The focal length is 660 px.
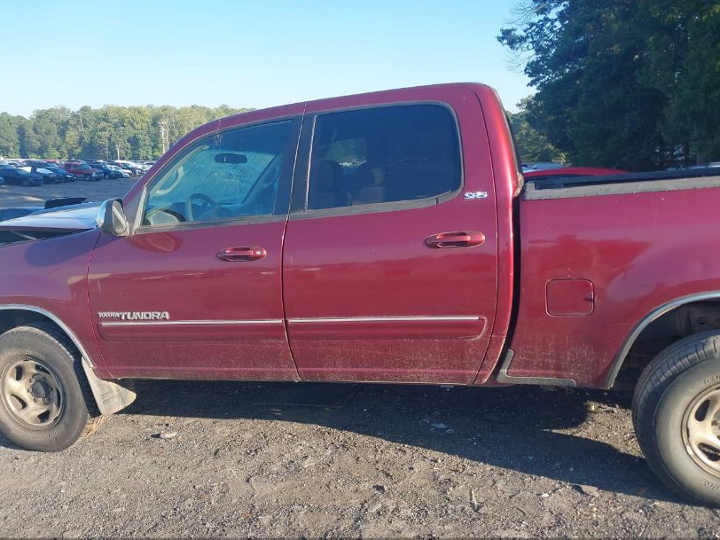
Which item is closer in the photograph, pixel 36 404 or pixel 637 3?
pixel 36 404

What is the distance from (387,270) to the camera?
3.35 meters

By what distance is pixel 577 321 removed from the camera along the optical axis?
3.19 meters

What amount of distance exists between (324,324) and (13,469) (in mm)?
2178

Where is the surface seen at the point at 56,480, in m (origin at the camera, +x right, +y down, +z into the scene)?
(-1.77, 1.23, 3.83)

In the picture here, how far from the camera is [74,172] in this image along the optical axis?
6095 cm

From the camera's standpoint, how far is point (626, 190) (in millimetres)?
3076

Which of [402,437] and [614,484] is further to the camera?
[402,437]

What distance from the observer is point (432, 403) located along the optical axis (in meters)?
4.57

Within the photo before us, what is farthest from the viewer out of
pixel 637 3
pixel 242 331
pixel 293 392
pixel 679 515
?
pixel 637 3

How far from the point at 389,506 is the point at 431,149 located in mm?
1843

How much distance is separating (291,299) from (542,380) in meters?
1.37

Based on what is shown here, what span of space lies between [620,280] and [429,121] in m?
1.27

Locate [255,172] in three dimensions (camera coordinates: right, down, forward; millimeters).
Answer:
(-617, -578, 3901)

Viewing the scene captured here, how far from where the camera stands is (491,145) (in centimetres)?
336

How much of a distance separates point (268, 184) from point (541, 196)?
59.7 inches

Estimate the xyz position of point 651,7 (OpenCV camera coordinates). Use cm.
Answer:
(806, -727, 1829)

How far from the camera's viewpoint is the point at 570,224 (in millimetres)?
3114

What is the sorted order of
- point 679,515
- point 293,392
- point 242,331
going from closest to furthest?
point 679,515 → point 242,331 → point 293,392

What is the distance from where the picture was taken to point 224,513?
3.32 metres

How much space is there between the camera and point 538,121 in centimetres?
3522

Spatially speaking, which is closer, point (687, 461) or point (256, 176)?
point (687, 461)

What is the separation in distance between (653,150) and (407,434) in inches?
1025
